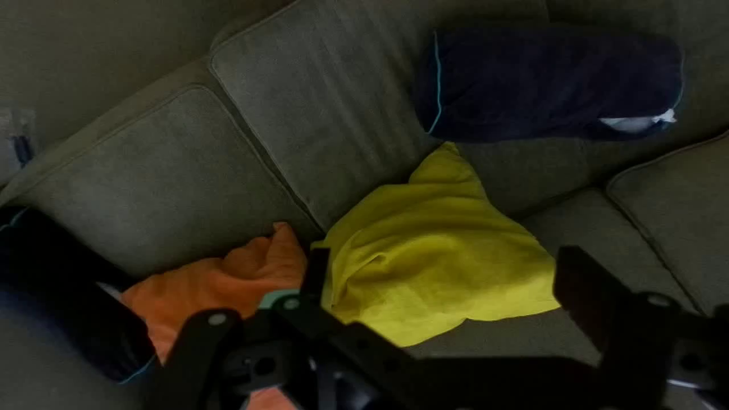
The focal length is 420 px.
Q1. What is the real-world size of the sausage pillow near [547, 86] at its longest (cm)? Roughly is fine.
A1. ~40 centimetres

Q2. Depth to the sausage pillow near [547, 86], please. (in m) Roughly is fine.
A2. ~0.62 metres

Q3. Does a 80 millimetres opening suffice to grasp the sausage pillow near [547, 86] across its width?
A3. No

